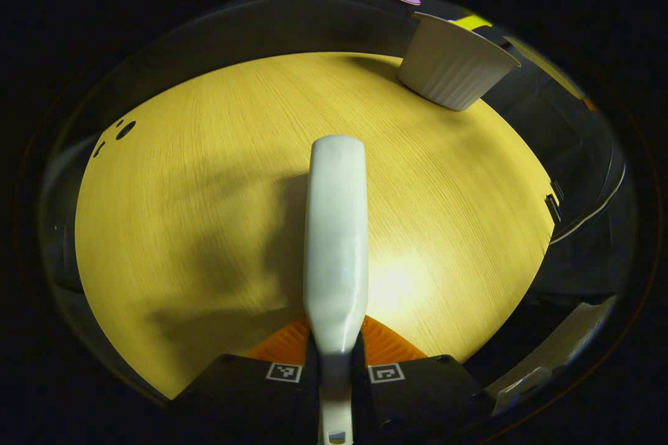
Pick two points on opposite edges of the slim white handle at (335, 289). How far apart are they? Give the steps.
Actual size: about 3.3 cm
Opposite edges: (304, 289), (367, 289)
Size in pixels = 367 - 304 = 63 px
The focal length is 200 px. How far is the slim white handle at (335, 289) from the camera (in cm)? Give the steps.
Depth = focal length * actual size / size in pixels = 200 * 3.3 / 63 = 10.5 cm
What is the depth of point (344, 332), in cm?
8.9
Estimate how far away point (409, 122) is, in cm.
21.4
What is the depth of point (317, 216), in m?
0.105
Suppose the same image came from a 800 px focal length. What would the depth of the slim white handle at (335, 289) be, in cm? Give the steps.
Depth = focal length * actual size / size in pixels = 800 * 3.3 / 63 = 41.9 cm
